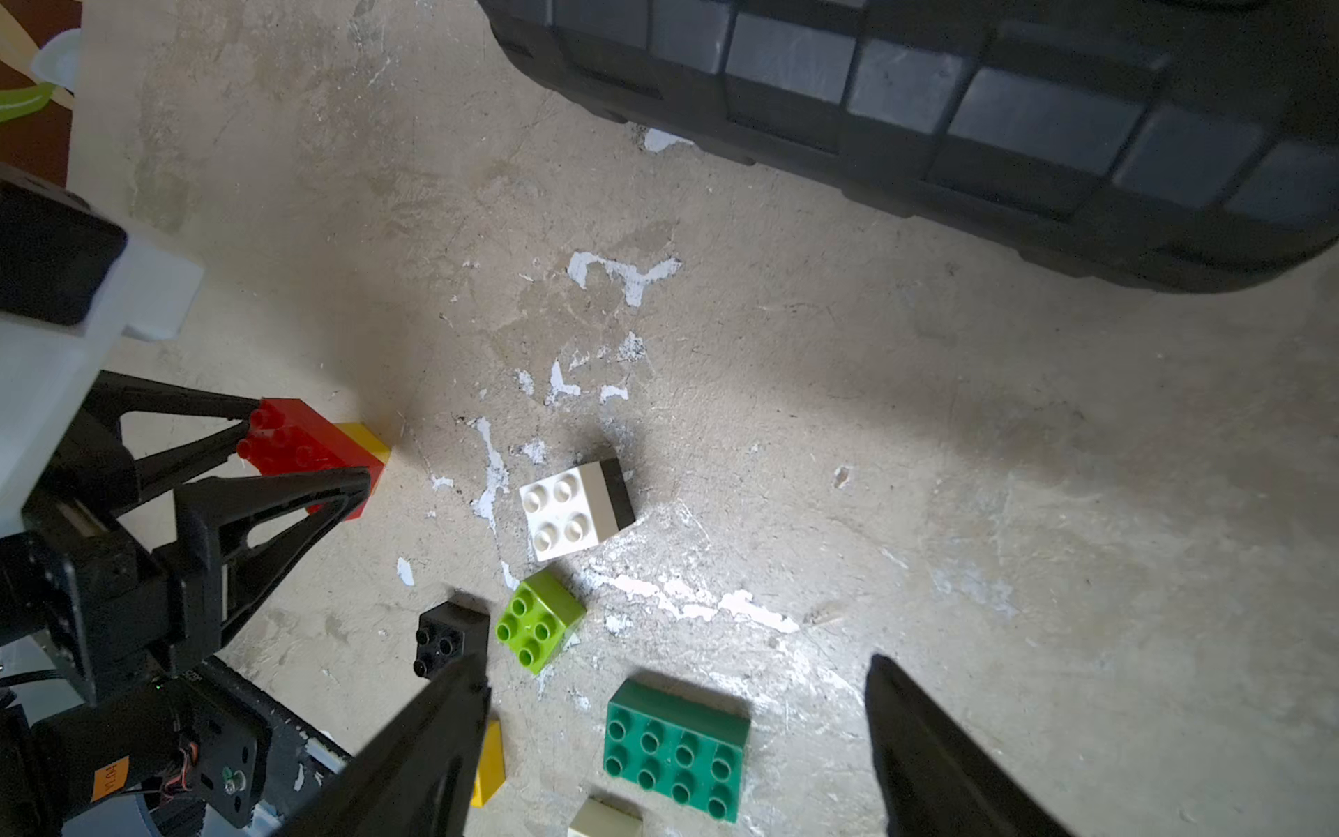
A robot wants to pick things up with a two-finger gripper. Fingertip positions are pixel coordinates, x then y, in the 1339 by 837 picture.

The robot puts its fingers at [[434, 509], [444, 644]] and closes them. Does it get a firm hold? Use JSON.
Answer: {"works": false, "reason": "finger_hits_object"}

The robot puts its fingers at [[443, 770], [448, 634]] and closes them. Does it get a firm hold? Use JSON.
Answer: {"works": false, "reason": "finger_hits_object"}

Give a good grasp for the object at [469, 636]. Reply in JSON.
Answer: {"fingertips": [[437, 582], [472, 666]]}

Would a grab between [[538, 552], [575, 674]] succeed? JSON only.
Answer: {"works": true}

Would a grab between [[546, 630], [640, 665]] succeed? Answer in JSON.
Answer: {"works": false, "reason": "finger_hits_object"}

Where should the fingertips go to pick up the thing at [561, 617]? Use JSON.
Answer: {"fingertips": [[510, 579], [584, 656]]}

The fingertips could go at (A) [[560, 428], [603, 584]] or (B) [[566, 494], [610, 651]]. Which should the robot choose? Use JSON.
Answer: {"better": "A", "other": "finger_hits_object"}

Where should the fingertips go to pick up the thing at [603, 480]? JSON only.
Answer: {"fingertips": [[575, 448], [603, 558]]}

